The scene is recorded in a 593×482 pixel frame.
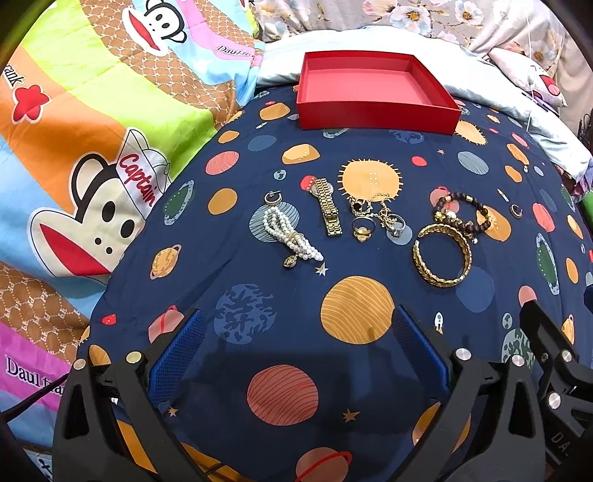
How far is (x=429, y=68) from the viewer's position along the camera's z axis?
396 mm

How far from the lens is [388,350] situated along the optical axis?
13.4cm

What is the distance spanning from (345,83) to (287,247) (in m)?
0.36

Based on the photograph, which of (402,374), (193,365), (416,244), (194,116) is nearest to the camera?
(402,374)

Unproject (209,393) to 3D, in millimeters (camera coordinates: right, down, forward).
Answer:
(-63, 112, 131)

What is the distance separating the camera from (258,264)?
0.19m

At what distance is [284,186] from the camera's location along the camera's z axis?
23.8 centimetres

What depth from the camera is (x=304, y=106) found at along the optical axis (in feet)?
0.87

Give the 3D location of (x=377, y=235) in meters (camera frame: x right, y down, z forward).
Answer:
(0.070, -0.004, 0.188)

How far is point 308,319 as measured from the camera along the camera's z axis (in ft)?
0.52

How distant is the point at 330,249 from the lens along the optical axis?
7.40 inches

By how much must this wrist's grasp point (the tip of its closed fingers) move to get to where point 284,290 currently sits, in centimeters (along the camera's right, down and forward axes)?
(-0.9, 0.4, 4.2)

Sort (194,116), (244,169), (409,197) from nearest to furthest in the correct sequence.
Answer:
(409,197), (244,169), (194,116)

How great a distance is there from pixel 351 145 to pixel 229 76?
13.24 inches

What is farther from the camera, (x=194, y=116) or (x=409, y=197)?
(x=194, y=116)

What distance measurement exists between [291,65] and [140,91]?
14.31 inches

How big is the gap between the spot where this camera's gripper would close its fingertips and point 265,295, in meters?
0.05

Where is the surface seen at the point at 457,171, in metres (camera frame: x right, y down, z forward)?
(0.197, -0.085, 0.219)

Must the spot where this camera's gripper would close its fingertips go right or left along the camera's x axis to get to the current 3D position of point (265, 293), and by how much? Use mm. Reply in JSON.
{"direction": "left", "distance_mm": 24}

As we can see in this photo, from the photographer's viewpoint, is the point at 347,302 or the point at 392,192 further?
the point at 392,192

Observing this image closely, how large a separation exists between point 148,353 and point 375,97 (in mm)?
433

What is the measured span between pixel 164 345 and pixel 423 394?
15.6cm

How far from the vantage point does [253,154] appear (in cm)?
28.5

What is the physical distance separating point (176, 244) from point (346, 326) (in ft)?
0.60

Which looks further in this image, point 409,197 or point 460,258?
point 409,197

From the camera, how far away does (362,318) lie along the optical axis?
0.497 ft

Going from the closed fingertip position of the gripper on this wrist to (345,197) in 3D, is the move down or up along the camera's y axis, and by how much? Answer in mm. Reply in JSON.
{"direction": "up", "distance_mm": 78}
